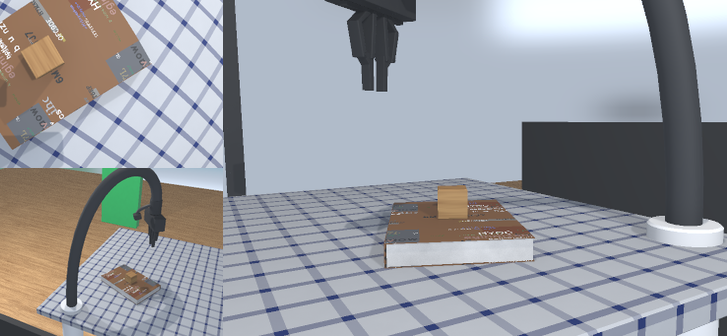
**Please report the distance between the lens and the book seen at <80, 43>.**
About 28.8 centimetres

**I need to know if the block seen at <42, 57> is closer than 20 centimetres to the camera. True or false?**
False

**Can you tell how far point <22, 18> is from the camera?**
About 27.1 centimetres

**What's the camera's distance to point <137, 21>?**
About 32.9 centimetres

**Using depth, how far is the block seen at <42, 57> from point <137, 21>?**
About 15.9 centimetres

**Give the depth of point <81, 138> relative to the camera.**
About 32.3 centimetres

**Depth reading at point <190, 146>?**
About 36.0 centimetres

